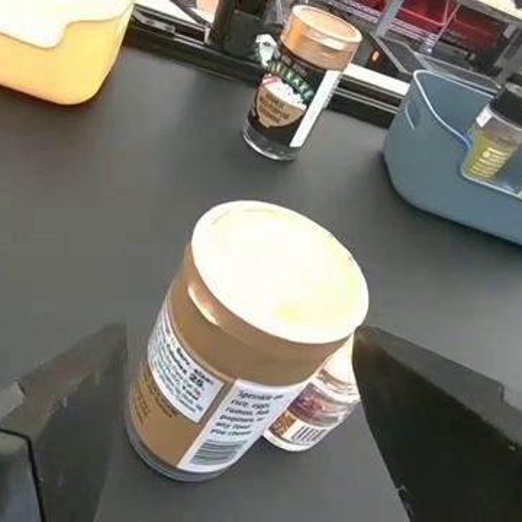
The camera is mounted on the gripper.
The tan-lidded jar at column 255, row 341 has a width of 5.3 cm.
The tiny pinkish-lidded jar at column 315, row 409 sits 20.1 cm from the camera.
